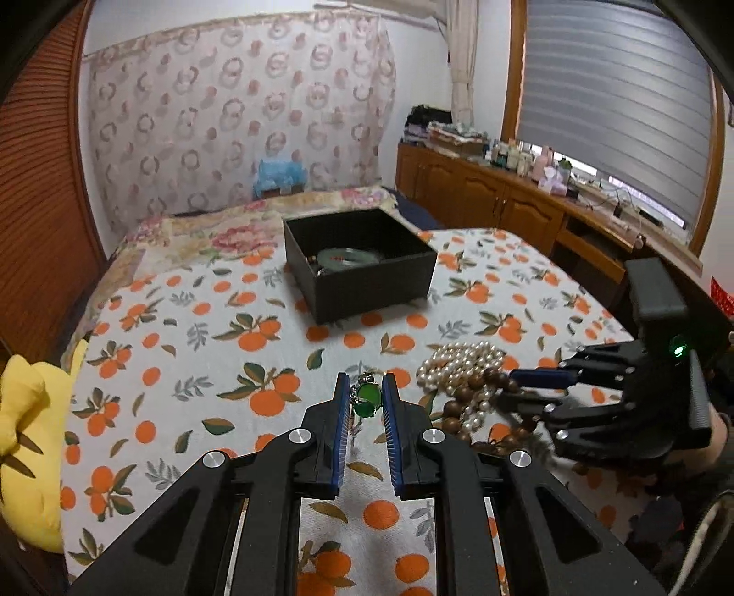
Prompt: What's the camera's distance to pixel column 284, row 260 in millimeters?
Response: 344

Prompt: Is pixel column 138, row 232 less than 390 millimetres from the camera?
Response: No.

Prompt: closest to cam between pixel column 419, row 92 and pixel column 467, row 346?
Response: pixel column 467, row 346

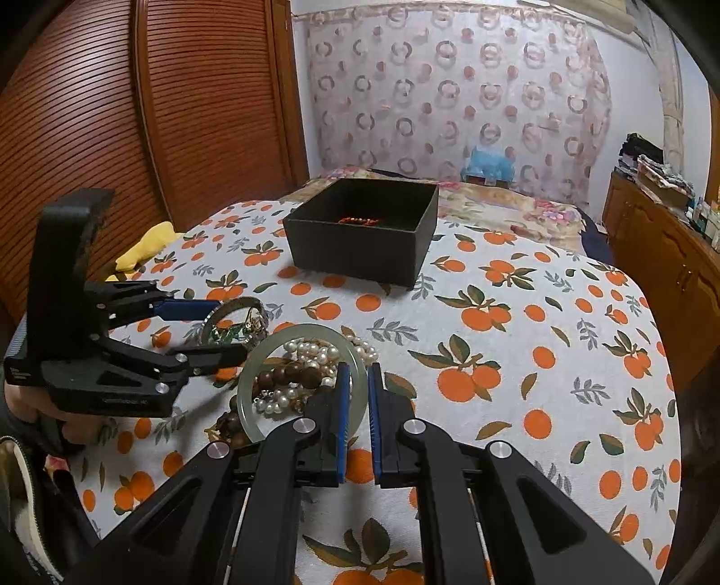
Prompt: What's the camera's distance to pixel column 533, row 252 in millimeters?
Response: 272

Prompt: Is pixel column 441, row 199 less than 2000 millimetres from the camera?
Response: Yes.

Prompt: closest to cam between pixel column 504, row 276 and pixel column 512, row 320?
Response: pixel column 512, row 320

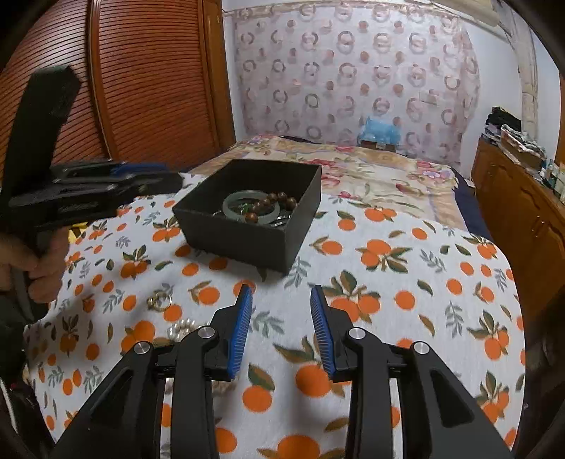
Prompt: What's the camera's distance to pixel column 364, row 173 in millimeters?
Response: 1002

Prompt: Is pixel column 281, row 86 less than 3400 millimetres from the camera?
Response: Yes.

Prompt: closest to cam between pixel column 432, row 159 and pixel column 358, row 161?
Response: pixel column 358, row 161

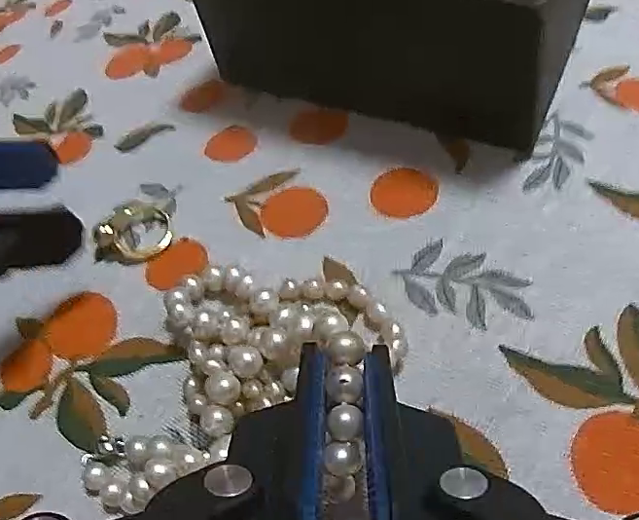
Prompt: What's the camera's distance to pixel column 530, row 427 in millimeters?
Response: 133

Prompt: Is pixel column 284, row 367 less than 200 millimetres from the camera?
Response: Yes.

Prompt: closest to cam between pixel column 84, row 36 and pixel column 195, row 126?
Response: pixel column 195, row 126

